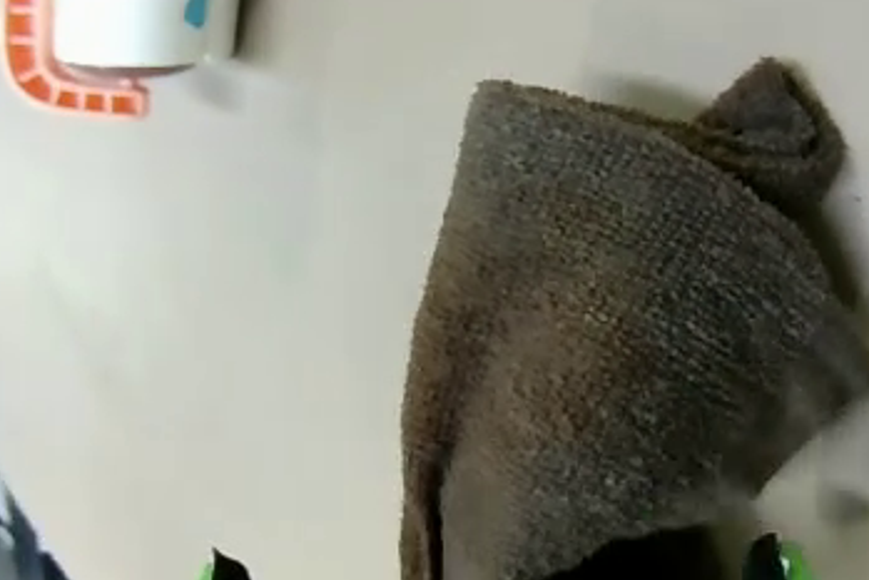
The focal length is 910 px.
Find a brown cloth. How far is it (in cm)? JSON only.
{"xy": [638, 337], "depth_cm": 12.3}
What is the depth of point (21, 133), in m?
0.432
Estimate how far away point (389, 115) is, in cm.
22.6
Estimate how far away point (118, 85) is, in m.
0.249
